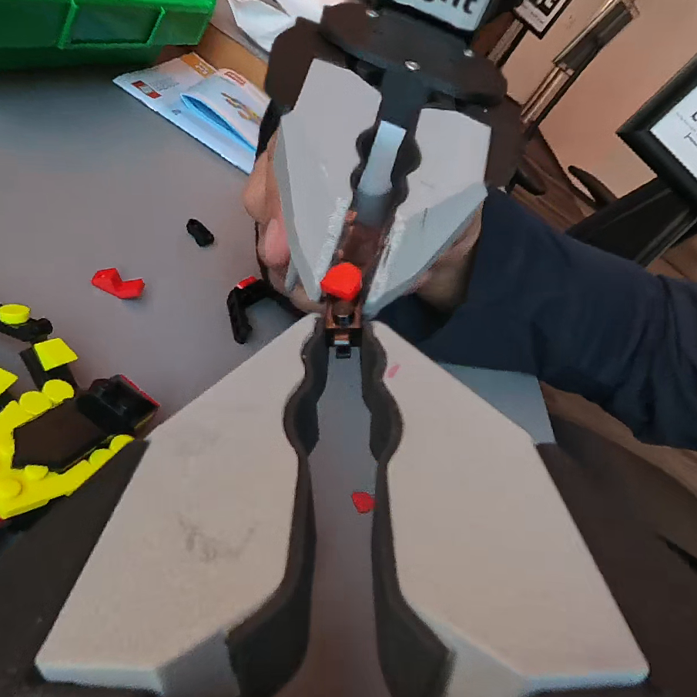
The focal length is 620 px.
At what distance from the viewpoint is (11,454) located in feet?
0.483

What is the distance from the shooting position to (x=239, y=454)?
0.091 metres

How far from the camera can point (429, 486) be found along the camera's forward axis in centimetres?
8.6

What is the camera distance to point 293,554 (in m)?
0.075

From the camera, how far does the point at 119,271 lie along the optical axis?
0.828 ft

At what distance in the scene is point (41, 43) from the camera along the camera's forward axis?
29.0 centimetres

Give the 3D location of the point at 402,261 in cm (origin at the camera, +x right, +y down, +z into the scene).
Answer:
(1.3, -2.1, 15.8)

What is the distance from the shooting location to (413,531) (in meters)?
0.079

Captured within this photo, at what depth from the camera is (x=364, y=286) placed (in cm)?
15.5

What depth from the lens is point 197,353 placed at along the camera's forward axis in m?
0.244

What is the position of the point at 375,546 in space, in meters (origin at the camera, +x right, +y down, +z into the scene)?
(0.003, 0.026, 0.078)
